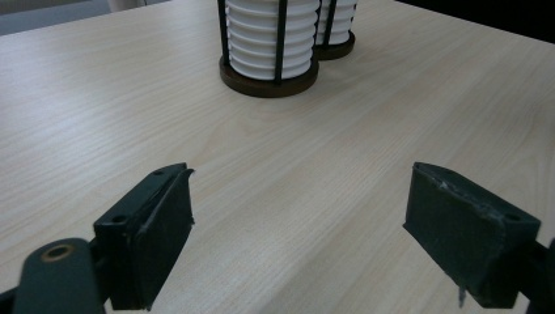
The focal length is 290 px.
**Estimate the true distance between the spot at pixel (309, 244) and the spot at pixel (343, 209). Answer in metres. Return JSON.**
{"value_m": 0.034}

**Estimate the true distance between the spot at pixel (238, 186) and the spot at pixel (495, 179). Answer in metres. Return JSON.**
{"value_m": 0.187}

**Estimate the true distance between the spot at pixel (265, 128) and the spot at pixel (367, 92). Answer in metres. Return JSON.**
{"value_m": 0.116}

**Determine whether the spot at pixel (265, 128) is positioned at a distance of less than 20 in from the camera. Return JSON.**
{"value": true}

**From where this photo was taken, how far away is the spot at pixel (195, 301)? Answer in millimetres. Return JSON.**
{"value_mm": 142}

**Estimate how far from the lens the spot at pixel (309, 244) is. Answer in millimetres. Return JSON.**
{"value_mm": 166}

